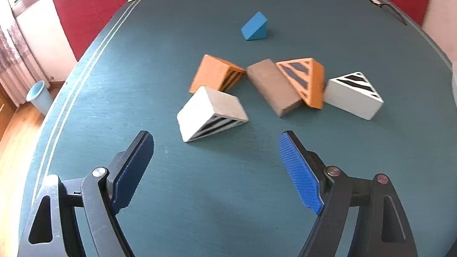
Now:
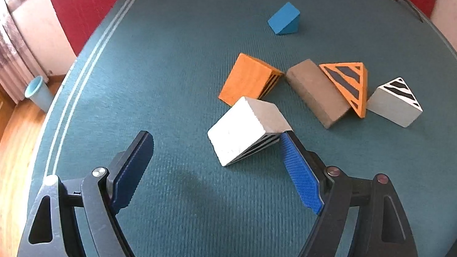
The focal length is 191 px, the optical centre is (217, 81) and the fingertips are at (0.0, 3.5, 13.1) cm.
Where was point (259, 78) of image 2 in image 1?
[219, 73]
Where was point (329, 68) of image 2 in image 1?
[284, 65]
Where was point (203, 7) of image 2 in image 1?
[187, 18]
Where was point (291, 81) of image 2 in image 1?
[250, 77]
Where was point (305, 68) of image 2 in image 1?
[262, 65]
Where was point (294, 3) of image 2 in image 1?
[266, 12]
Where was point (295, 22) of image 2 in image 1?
[263, 28]
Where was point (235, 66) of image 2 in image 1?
[201, 64]
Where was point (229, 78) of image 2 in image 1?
[197, 75]
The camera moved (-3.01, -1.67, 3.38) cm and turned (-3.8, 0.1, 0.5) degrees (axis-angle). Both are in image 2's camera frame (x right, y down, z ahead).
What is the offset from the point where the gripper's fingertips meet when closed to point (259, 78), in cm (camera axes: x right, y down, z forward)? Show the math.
Same point in image 1: (219, 73)
Lens distortion: small
Corrected for the turn = (219, 73) rotated by (3.8, -0.1, -0.5) degrees = (219, 60)
Parallax in x = 219 - 259 = -40 px
Pixels from centre = 219 - 217 = 2 px
Depth = (focal length * move right - pixels from centre * move ahead) / parallax = (191 * (-3.01) - 2 * 3.38) / (-40) = (-574.91 - 6.76) / (-40) = -581.67 / (-40) = 14.5 cm
Right of the camera = (x - centre x) * depth / focal length = (259 - 217) * 14.5 / 191 = 3.2 cm
Down from the camera = (y - centre y) * depth / focal length = (78 - 81) * 14.5 / 191 = -0.2 cm
From the fingertips = (right, down, depth) - fingertips = (3.2, -0.2, 14.5) - (0.0, 3.5, 13.1) = (3.2, -3.7, 1.4) cm
If I closed now, would that point be between the fingertips? no
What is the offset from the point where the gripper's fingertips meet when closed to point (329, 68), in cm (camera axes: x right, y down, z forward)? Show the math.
Same point in image 1: (284, 65)
Lens distortion: too large to triangulate
Estimated depth ≈ 13.8 cm
Right of the camera ≈ 9.3 cm
Down from the camera ≈ -1.1 cm
From the fingertips = (right, down, depth) - fingertips = (9.3, -1.1, 13.8) - (0.0, 3.5, 13.1) = (9.3, -4.6, 0.7) cm
If I closed now, would that point be between the fingertips? no
